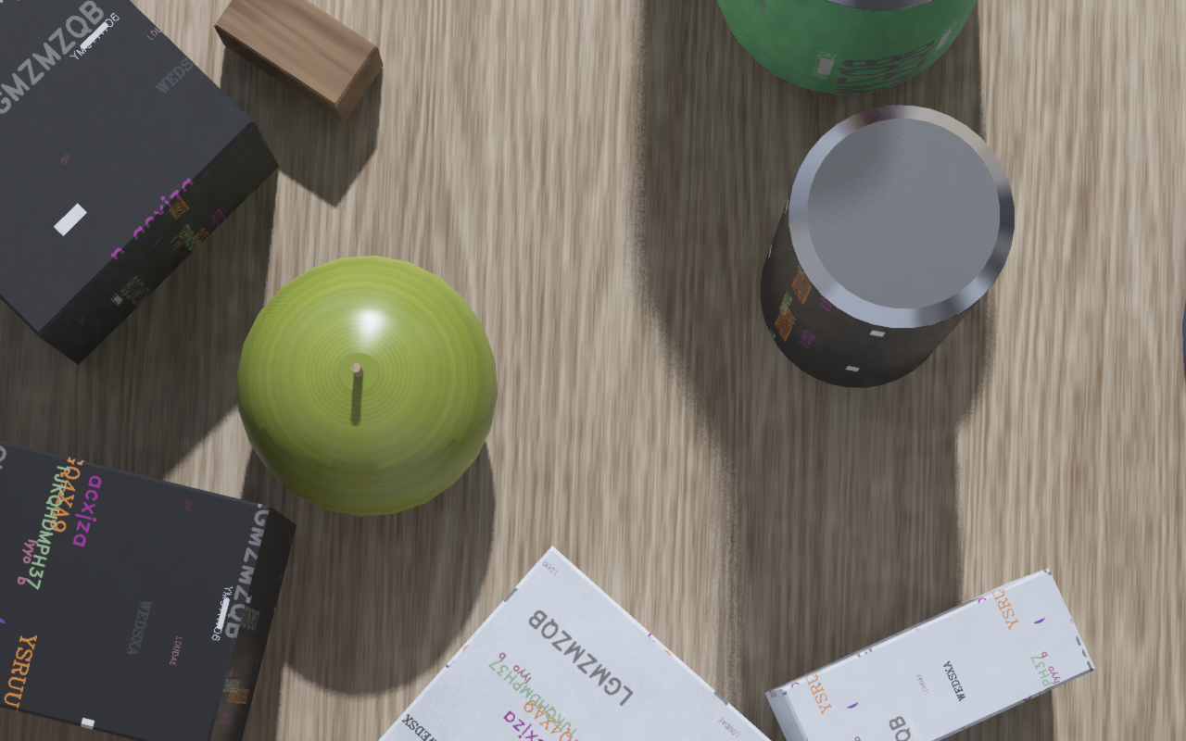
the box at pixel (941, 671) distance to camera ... 0.766 m
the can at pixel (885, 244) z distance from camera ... 0.720 m
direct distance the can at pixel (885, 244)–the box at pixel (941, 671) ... 0.115 m
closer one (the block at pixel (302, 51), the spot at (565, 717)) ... the spot at (565, 717)
